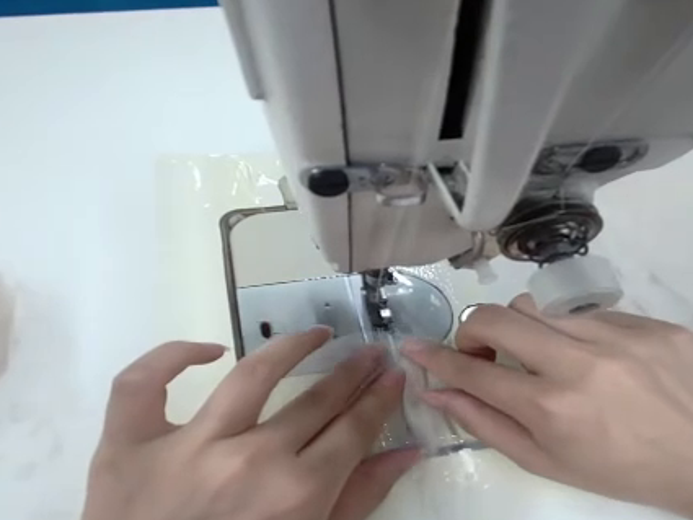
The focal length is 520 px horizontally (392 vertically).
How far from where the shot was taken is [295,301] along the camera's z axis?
0.828ft

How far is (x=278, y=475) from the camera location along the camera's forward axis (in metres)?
0.146

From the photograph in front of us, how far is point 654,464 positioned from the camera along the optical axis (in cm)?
14.7

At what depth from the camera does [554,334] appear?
170 mm

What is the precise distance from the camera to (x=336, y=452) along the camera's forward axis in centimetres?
16.3

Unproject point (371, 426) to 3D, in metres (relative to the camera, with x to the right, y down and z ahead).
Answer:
(0.009, 0.081, 0.182)

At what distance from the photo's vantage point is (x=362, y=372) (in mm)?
211

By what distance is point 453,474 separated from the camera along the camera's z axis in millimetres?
187

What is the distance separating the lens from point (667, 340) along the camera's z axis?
6.60 inches

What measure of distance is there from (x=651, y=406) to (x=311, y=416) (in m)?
0.116

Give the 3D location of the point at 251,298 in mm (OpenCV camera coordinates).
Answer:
(-45, 25, 256)

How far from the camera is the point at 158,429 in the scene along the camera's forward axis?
162 mm

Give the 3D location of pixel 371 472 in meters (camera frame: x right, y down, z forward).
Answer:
(0.008, 0.102, 0.176)

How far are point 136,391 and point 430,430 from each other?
0.113 m
